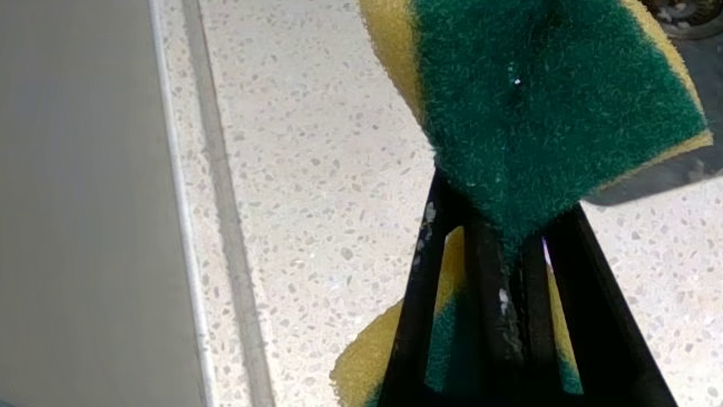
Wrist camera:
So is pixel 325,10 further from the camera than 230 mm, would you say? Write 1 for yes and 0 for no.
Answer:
1
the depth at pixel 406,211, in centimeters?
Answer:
Around 33.9 cm.
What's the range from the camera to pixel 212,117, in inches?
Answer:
About 13.8 in from the camera.
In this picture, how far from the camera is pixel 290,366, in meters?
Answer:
Depth: 0.310 m.
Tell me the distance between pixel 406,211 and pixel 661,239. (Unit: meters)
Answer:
Estimated: 0.116 m.
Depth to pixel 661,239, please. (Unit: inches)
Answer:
12.3 in.
